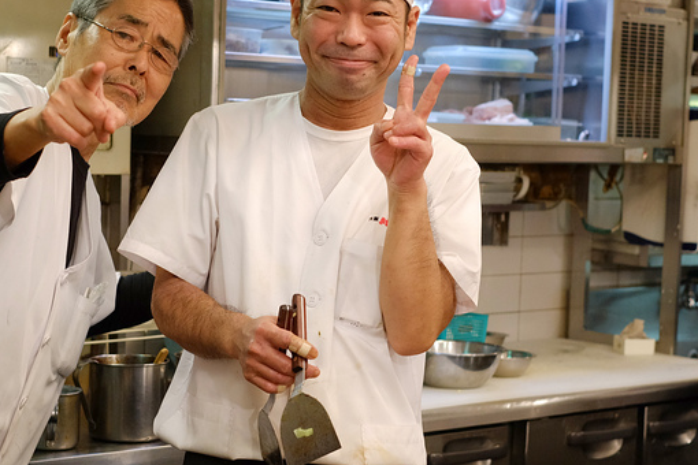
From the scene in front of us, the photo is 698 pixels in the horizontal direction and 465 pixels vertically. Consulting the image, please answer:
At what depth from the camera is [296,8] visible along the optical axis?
7.18 feet

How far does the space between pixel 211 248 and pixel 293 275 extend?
18 centimetres

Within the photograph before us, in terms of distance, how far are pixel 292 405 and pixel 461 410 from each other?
4.80 ft

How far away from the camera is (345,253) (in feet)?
6.66

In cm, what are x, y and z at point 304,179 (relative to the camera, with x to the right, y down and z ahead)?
(-9, -10, 208)

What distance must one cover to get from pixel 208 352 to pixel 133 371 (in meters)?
0.84

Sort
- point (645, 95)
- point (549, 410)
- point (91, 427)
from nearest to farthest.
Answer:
point (91, 427), point (549, 410), point (645, 95)

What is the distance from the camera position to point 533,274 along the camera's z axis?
4.53m

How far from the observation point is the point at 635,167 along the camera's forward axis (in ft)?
14.3

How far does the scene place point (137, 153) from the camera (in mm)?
3582

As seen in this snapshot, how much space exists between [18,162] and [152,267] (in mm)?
543

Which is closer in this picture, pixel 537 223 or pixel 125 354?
pixel 125 354

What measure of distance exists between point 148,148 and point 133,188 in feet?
0.70

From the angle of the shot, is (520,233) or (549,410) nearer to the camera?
(549,410)

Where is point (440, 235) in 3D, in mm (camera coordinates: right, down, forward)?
(171, 7, 2042)

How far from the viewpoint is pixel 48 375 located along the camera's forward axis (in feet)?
6.56

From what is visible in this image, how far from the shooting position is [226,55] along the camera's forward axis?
3.22 metres

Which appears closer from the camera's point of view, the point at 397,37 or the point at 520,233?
the point at 397,37

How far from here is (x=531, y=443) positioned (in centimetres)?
338

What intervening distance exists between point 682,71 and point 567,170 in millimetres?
586

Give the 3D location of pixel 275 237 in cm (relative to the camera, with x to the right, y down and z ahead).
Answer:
(-14, 1, 203)

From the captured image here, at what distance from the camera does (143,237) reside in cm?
203

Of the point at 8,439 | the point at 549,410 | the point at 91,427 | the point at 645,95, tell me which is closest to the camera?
the point at 8,439
